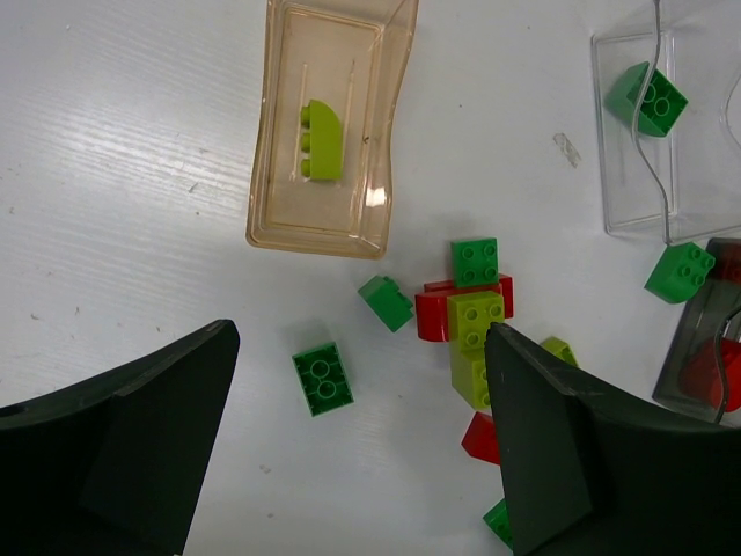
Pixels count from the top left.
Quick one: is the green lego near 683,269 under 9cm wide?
Yes.
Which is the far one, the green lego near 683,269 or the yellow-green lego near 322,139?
green lego
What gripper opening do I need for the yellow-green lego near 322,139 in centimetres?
2.6
